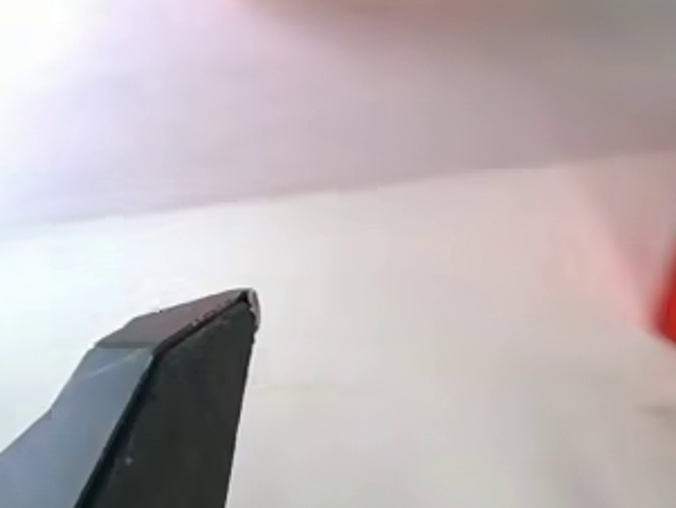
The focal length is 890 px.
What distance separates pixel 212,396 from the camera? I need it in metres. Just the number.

0.091

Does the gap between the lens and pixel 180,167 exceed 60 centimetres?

no

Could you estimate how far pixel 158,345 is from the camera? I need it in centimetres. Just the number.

8.2

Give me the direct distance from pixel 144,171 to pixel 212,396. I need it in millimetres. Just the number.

169

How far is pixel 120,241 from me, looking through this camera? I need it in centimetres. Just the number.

23.0

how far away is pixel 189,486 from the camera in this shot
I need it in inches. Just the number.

3.3

